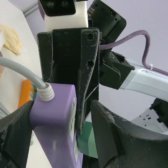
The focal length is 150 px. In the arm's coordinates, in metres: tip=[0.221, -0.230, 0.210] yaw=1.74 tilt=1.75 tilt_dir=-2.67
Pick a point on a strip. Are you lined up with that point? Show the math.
Strip: at (55, 115)
Going straight down, the gripper lands at: (62, 103)
Gap right in the image ≈ -0.010 m
Gap up in the image ≈ -0.028 m
Image right, in the arm's axes = (cos(yaw), sin(yaw)) = (cos(1.74), sin(1.74)) = (-0.168, 0.986)
Image up, in the arm's axes = (-sin(yaw), cos(yaw)) = (-0.986, -0.168)
Move = gap right × image right + gap up × image up = -0.010 × (-0.168, 0.986) + (-0.028) × (-0.986, -0.168) = (0.029, -0.005) m
Goal = tip + move = (0.221, -0.230) + (0.029, -0.005) = (0.250, -0.235) m
Length of the move = √(0.029² + (-0.005)²) = 0.029 m
Lined up (within 0.02 m)? 0.029 ≥ 0.02, so no
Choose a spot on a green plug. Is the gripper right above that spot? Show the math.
Green plug: at (86, 140)
Going straight down, the gripper lands at: (62, 103)
Gap right in the image ≈ 0.055 m
Gap up in the image ≈ -0.005 m
Image right, in the arm's axes = (cos(yaw), sin(yaw)) = (cos(1.74), sin(1.74)) = (-0.168, 0.986)
Image up, in the arm's axes = (-sin(yaw), cos(yaw)) = (-0.986, -0.168)
Move = gap right × image right + gap up × image up = 0.055 × (-0.168, 0.986) + (-0.005) × (-0.986, -0.168) = (-0.004, 0.055) m
Goal = tip + move = (0.221, -0.230) + (-0.004, 0.055) = (0.217, -0.175) m
Length of the move = √((-0.004)² + 0.055²) = 0.055 m
Lined up (within 0.02 m)? 0.055 ≥ 0.02, so no
